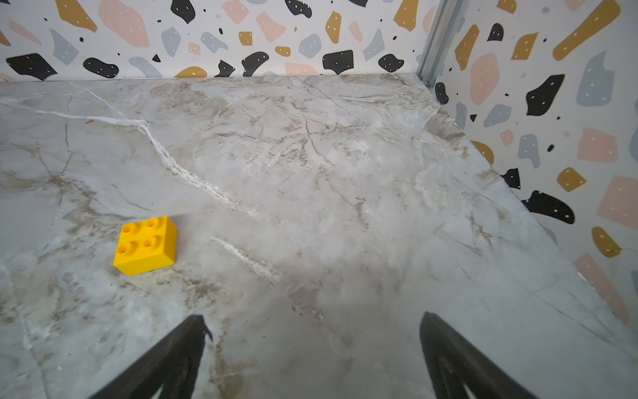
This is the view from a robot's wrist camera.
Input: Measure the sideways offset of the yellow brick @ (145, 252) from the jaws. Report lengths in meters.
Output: 0.121 m to the left or so.
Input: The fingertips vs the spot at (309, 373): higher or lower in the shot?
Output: In the shot, the fingertips appear higher than the spot at (309, 373).
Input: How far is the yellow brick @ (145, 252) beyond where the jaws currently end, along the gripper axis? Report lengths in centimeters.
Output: Roughly 6.2 cm.
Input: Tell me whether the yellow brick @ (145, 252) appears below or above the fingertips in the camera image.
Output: In the camera image, the yellow brick @ (145, 252) is above the fingertips.
